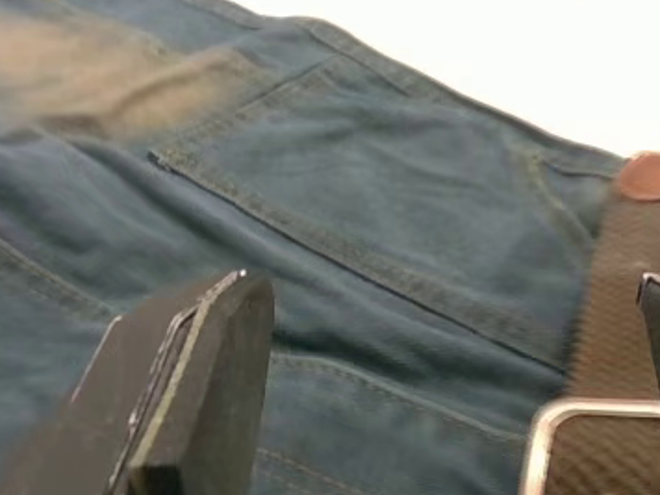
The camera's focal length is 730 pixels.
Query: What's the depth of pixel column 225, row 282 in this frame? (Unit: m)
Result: 0.084 metres
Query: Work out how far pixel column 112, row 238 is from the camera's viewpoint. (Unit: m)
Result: 0.285 metres
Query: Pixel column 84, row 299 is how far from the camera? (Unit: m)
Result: 0.258 metres
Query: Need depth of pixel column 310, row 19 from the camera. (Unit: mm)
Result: 453 millimetres
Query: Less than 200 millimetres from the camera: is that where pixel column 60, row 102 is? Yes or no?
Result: No
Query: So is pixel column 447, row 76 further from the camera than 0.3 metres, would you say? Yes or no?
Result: Yes
